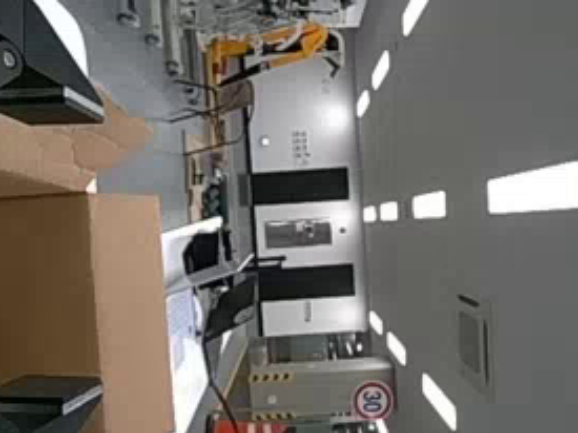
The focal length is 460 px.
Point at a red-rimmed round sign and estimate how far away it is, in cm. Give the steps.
Pixel: (375, 396)
Endpoints: (354, 400), (394, 400)
Apparent size = 394 - 354 = 40 px
Real size ~ 46.6 cm
Distance = focal length * real size / apparent size = 460 * 46.6 / 40 = 535.9 cm
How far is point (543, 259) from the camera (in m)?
3.059
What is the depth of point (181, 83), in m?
4.452
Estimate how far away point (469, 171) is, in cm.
416.4
